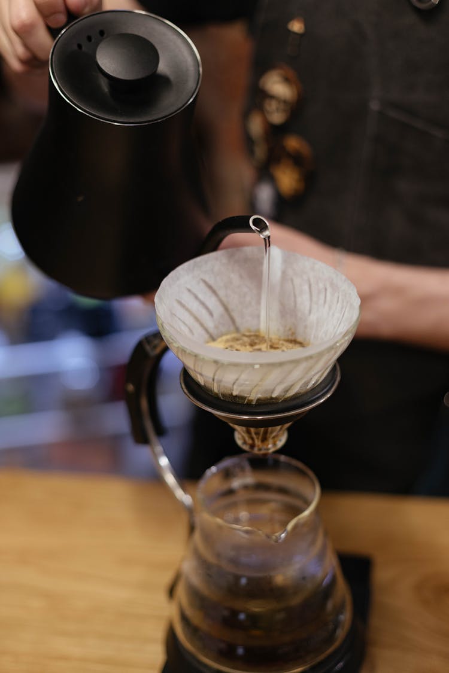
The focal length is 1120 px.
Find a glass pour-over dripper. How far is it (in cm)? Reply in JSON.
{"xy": [237, 308], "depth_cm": 69.9}
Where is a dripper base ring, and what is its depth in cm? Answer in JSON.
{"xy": [263, 409], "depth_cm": 63.1}
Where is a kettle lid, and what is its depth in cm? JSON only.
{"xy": [125, 67], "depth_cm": 67.0}
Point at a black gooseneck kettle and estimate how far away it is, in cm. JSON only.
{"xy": [114, 157], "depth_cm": 69.0}
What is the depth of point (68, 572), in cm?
86.3
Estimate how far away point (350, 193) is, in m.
1.009
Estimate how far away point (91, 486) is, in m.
0.955
